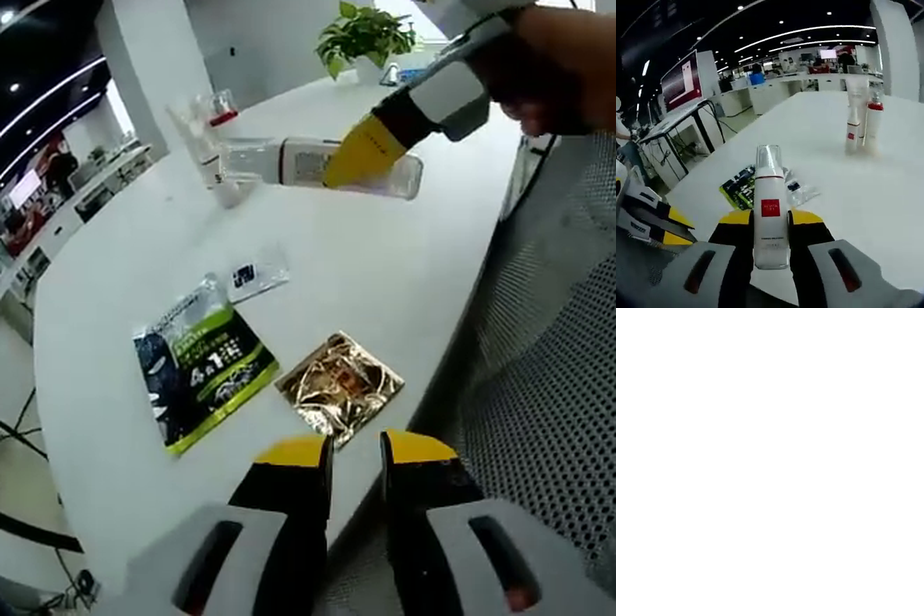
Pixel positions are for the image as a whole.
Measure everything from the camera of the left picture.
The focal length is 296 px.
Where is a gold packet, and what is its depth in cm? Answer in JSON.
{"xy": [339, 384], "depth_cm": 18.5}
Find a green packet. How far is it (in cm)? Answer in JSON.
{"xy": [202, 360], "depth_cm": 21.6}
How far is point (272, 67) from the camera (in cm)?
226.2
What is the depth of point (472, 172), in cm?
33.1
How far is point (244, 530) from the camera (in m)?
0.051
